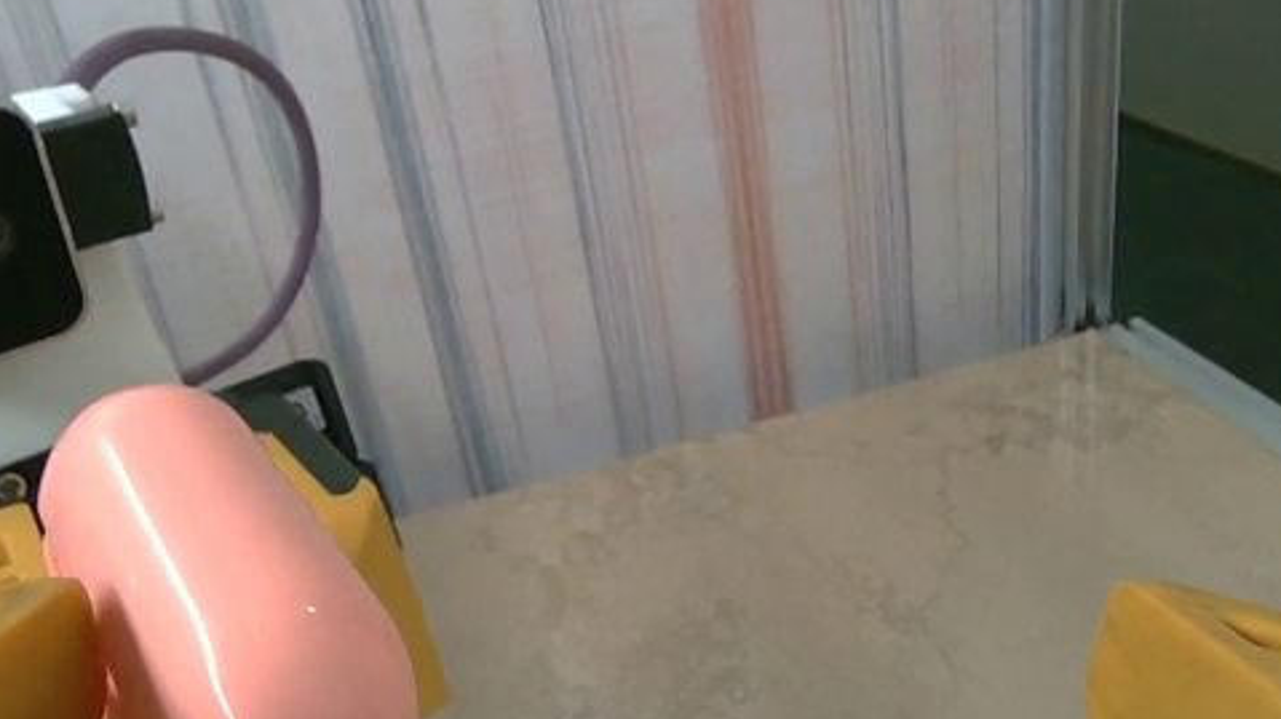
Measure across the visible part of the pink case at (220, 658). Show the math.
True size ≈ 2.7 cm
Edge pixels: (104, 695), (385, 608)
Size in the image = sqrt((385 - 104)^2 + (695 - 608)^2) = 294 px
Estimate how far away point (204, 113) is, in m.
0.652
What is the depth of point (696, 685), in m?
0.534
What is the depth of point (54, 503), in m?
0.109
